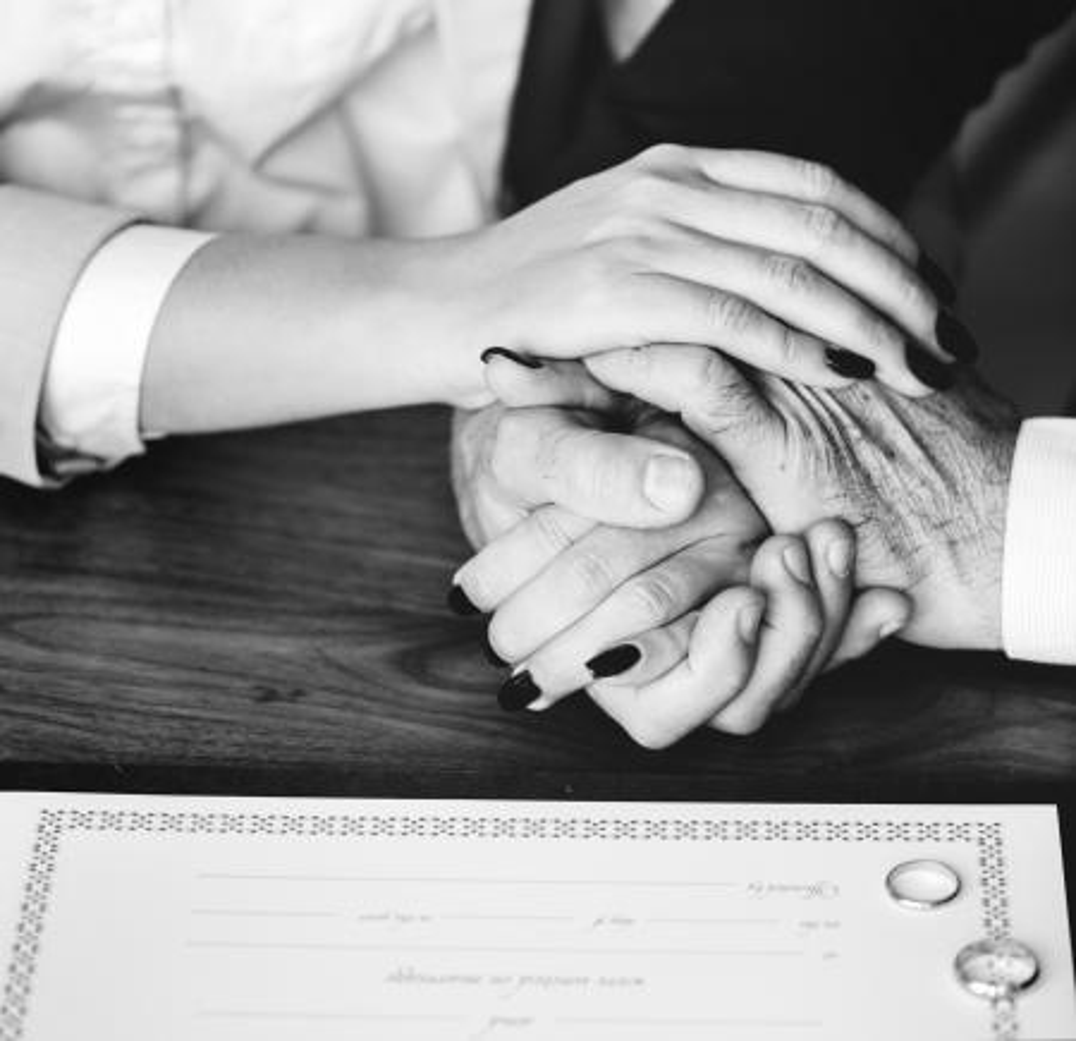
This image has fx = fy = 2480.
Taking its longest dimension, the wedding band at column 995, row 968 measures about 2 centimeters.
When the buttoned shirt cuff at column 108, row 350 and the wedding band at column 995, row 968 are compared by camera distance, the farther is the buttoned shirt cuff.
